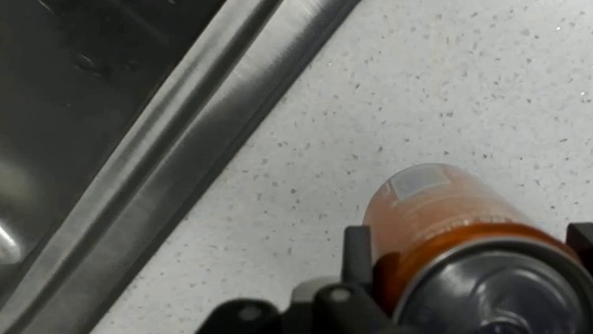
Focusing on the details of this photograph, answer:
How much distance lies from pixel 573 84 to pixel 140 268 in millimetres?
265

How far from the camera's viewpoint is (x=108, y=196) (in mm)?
335

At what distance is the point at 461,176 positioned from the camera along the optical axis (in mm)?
191

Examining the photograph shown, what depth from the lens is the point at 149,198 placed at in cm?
33.1

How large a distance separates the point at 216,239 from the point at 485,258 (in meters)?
0.226

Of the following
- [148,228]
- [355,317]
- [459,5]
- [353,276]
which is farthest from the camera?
[148,228]

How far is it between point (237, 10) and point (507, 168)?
167 millimetres

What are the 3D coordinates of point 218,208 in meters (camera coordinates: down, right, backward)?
(0.024, -0.043, -0.334)

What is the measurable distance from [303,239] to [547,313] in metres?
0.208

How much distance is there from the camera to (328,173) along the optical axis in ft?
1.057

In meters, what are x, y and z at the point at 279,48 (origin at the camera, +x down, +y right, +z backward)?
(-0.061, -0.008, -0.304)

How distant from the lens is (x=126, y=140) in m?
0.328

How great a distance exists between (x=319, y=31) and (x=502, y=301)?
0.200 meters

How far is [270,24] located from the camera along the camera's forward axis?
30.1cm

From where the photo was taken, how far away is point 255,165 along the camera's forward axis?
1.065ft

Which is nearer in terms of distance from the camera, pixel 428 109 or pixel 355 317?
pixel 355 317

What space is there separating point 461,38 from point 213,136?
14.1cm

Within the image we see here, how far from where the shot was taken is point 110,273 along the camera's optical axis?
34.9cm

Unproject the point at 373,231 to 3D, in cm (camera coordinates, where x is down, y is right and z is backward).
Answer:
(2.0, 2.4, -17.9)

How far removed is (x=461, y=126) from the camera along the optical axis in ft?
1.011

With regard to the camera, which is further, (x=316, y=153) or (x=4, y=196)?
(x=4, y=196)

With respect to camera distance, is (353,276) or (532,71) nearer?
(353,276)

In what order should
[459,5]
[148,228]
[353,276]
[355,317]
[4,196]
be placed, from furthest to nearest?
1. [4,196]
2. [148,228]
3. [459,5]
4. [353,276]
5. [355,317]
